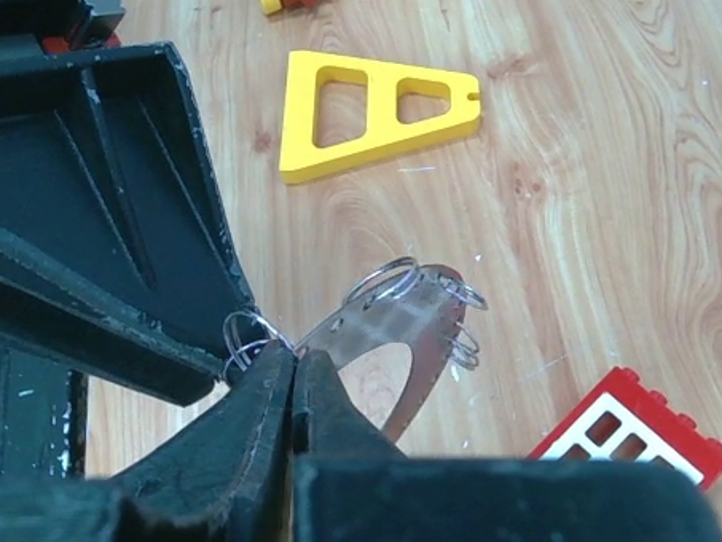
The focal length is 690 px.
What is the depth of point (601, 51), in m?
0.443
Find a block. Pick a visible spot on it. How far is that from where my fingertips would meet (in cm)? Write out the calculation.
Where the fingertips would meet: pixel (297, 359), depth ≈ 14.9 cm
Block: pixel (389, 80), depth ≈ 44.1 cm
Forward = object depth − fingertip depth = 44.1 − 14.9 = 29.2 cm
Right of the fingertips ≈ 4.8 cm
Down from the fingertips ≈ -14.4 cm
Distance = √(forward² + right² + down²) = √(29.2² + 4.8² + (-14.4)²) = 32.9 cm
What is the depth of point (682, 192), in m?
0.395
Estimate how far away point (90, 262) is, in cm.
14.4
